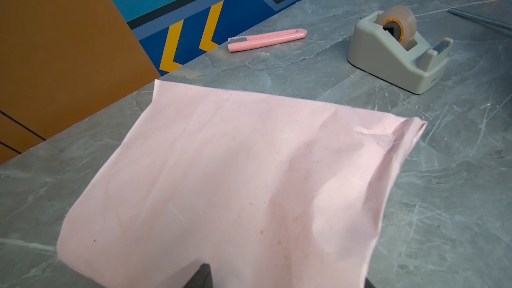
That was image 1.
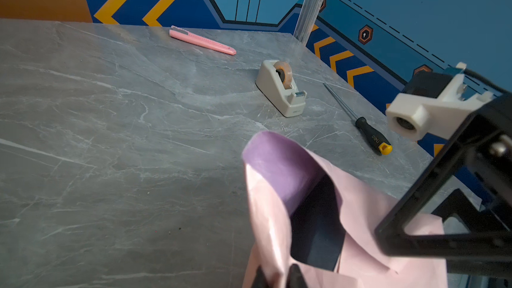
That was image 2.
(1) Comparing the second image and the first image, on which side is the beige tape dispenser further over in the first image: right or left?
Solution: Right
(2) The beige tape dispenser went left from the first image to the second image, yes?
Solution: Yes
